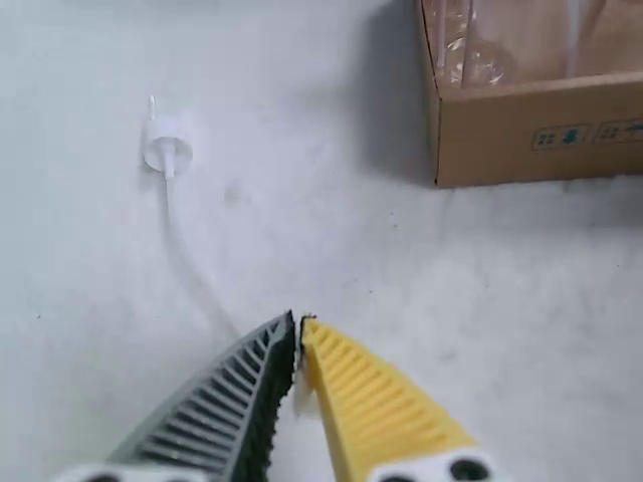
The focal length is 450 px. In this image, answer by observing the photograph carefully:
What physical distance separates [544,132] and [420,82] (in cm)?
9.0

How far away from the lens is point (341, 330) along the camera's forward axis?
18.8 cm

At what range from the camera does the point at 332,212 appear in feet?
0.716

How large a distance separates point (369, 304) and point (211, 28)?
22.5 cm

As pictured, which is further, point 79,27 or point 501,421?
point 79,27

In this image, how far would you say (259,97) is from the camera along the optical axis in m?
0.265

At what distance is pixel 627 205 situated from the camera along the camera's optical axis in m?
0.196

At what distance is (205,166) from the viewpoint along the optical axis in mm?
246

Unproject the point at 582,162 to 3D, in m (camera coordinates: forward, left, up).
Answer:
(0.194, -0.110, 0.034)

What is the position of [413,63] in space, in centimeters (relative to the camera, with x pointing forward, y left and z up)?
(26.0, -5.2, 10.2)

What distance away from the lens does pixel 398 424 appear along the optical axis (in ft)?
0.294

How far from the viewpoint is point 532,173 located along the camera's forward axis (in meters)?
0.202

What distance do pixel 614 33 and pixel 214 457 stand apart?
0.280 meters

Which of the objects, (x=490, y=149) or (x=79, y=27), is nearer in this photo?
(x=490, y=149)

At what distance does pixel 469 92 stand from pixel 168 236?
15.2 cm

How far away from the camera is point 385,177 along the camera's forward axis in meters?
0.224

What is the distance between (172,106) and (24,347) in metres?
0.152

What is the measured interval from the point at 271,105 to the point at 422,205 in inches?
4.28

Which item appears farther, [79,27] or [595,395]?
[79,27]

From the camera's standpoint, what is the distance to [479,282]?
0.623 feet

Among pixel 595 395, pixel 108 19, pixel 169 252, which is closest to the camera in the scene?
pixel 595 395

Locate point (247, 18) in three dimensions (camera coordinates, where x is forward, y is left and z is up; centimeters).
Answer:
(30.4, 5.0, 14.9)

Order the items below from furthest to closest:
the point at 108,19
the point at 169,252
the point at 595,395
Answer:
1. the point at 108,19
2. the point at 169,252
3. the point at 595,395
